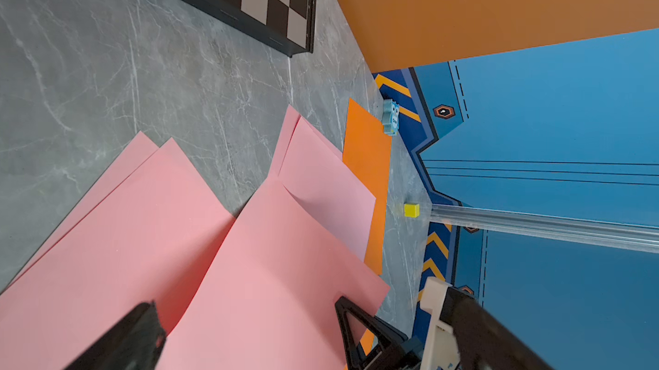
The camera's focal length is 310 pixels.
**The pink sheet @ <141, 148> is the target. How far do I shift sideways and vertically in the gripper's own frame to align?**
0.144 metres left, 0.037 metres down

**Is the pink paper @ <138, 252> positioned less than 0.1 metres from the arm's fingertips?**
no

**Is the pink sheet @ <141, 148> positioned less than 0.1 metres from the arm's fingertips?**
no

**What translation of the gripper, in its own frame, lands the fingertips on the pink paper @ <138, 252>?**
0.145 metres left, 0.110 metres down, 0.135 metres forward

